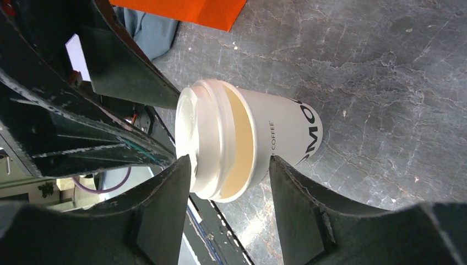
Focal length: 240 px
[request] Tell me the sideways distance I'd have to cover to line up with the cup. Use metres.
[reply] right by 0.007 meters
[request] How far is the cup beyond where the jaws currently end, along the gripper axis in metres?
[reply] 0.015 meters
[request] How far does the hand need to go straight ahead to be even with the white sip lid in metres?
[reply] 0.012 meters
